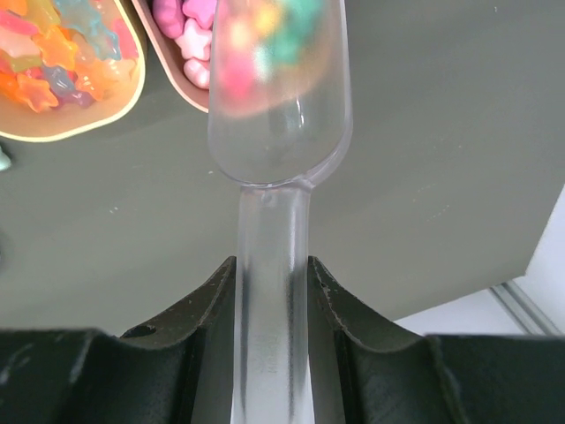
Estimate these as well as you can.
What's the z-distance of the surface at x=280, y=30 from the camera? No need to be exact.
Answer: Depth: 14 centimetres.
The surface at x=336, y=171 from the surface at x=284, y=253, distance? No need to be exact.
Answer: About 20 centimetres apart.
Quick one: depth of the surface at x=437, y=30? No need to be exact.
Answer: Around 25 centimetres.
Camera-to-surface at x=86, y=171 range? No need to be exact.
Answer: About 26 centimetres from the camera.
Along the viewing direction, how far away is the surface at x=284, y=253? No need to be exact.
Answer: Its depth is about 13 centimetres.
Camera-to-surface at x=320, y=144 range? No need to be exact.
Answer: Depth: 13 centimetres.
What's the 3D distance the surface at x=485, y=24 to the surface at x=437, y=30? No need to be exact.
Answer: About 4 centimetres apart.
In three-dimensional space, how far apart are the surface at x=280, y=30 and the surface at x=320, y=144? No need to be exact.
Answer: About 6 centimetres, straight-line.
